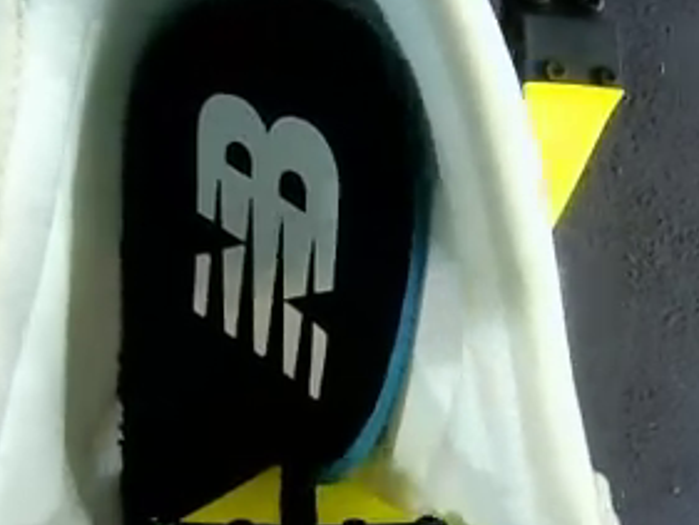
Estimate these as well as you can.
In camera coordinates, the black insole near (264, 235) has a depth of 9.4 cm.
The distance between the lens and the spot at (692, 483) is 11.5 cm.
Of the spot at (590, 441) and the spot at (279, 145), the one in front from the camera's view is the spot at (279, 145).
